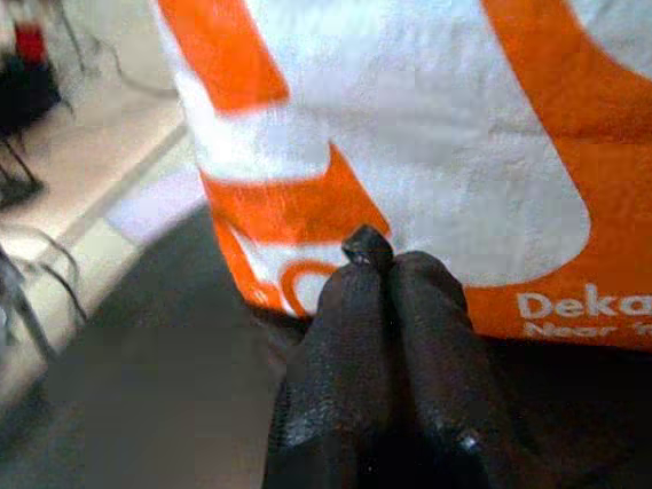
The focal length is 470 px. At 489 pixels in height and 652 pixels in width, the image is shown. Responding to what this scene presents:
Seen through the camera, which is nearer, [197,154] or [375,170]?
[375,170]

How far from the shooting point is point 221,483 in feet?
0.659

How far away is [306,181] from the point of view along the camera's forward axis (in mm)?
181

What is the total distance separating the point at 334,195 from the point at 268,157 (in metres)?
0.030

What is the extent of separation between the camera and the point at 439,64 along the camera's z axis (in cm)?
13.2

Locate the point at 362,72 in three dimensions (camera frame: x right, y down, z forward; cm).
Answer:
(1.1, -5.4, 14.4)

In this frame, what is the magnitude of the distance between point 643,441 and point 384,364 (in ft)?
0.632

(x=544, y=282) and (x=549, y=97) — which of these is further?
(x=544, y=282)

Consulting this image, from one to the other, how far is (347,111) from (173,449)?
0.167 meters

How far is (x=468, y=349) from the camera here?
65 mm

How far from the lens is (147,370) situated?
24.1cm

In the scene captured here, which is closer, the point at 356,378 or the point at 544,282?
the point at 356,378

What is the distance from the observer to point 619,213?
14.3 centimetres

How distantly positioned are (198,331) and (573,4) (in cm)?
22.1

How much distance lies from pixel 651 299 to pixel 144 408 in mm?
222

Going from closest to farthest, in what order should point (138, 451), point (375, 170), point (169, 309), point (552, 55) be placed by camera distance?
point (552, 55)
point (375, 170)
point (138, 451)
point (169, 309)

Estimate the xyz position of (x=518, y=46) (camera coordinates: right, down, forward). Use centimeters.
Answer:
(5.2, -5.3, 12.1)

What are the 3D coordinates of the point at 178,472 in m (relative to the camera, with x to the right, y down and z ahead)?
(-0.064, 0.099, 0.206)

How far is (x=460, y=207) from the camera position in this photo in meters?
0.161

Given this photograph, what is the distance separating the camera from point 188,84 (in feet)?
0.626

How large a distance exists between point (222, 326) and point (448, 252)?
0.136m

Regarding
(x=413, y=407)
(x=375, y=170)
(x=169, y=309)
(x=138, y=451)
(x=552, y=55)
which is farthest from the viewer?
(x=169, y=309)

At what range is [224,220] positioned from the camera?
231mm
